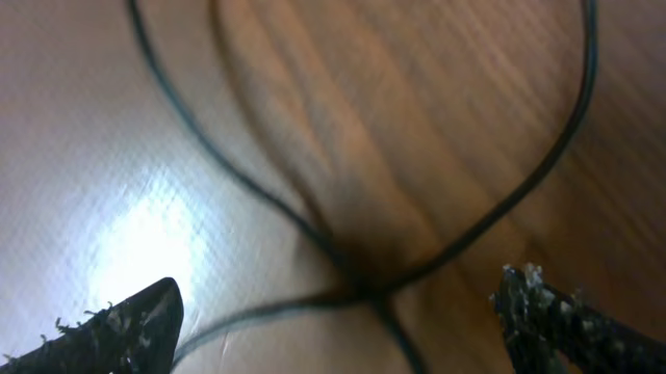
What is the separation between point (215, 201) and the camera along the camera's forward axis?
14.7 cm

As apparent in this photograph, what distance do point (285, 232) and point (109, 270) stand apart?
0.08 m

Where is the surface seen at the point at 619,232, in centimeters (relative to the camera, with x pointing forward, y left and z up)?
(13.9, -12.1, -2.0)

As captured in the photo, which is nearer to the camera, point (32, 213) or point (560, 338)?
point (560, 338)

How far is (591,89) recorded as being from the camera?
139mm

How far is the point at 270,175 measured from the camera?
0.15 meters

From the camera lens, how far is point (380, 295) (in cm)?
14.4

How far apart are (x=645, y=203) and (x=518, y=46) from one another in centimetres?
8.4

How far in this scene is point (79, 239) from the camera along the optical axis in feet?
0.49

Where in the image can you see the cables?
(358, 279)

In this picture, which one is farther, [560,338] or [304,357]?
[304,357]

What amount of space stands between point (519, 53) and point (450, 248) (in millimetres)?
87

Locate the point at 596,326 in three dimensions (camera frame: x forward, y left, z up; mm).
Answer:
(67, -53, -28)

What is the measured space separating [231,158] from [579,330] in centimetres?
12.9

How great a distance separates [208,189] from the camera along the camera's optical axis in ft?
0.48

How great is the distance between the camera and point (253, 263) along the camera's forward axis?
14.6 centimetres

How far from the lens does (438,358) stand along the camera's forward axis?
14.3 cm
